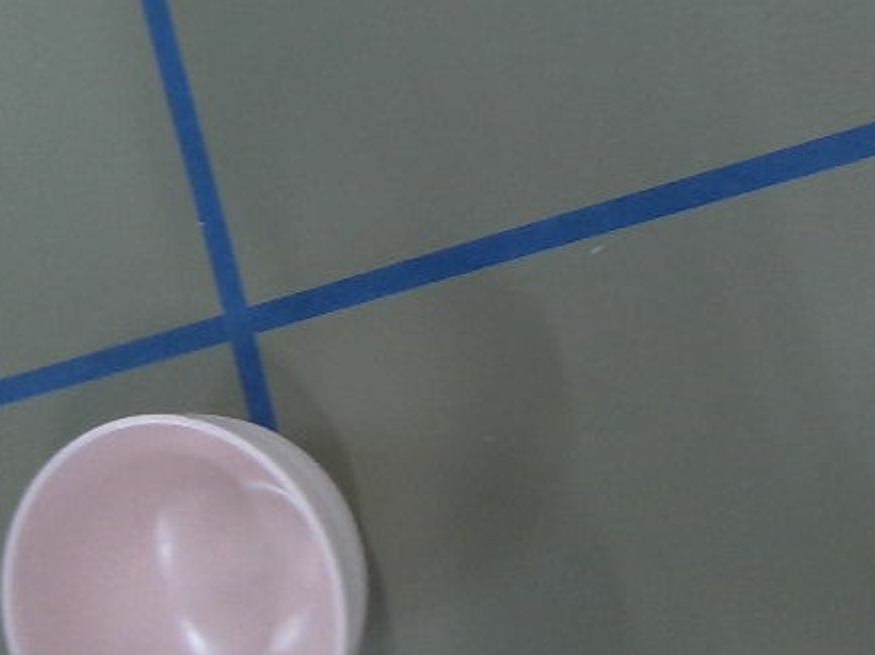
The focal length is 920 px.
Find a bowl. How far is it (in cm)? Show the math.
Pixel: (183, 593)
Endpoints: (3, 574), (365, 574)
Size in pixels = 365 - 3 = 362 px
Real size ~ 11.6 cm
Distance from the camera = focal length * real size / size in pixels = 920 * 11.6 / 362 = 29.5 cm
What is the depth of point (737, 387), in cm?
29.5
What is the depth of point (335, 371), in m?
0.331
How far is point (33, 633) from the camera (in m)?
0.302
